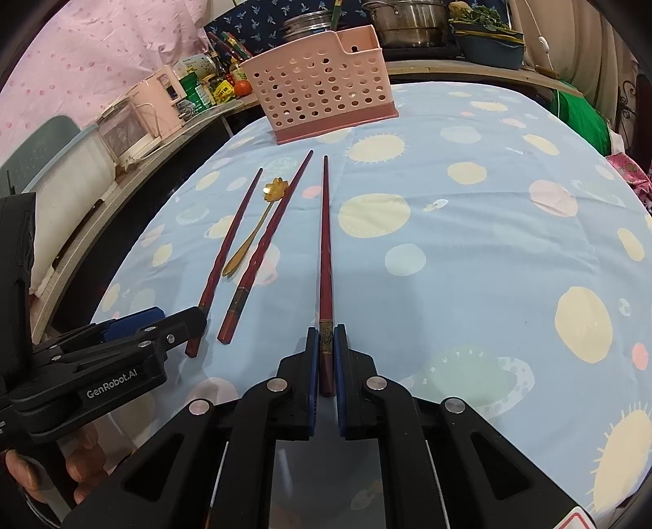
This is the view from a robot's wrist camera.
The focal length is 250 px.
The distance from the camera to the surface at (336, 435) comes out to ten centimetres.
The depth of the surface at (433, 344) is eleven centimetres.
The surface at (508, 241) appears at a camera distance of thirteen centimetres.
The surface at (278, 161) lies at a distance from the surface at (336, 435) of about thirty centimetres.
